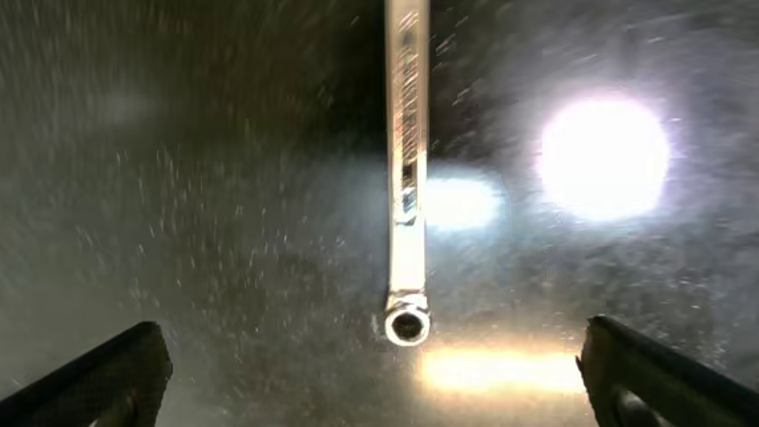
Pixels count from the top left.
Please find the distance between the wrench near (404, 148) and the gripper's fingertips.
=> Roughly 7.6 centimeters.
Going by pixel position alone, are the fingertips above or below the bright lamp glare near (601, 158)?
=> The fingertips appear below the bright lamp glare near (601, 158) in the frame.
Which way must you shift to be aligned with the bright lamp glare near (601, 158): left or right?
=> Right for the bright lamp glare near (601, 158).
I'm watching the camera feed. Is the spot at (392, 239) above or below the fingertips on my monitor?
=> In the photo, the spot at (392, 239) is above the fingertips.
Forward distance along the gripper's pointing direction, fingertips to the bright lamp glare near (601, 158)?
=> 7.1 centimeters ahead.
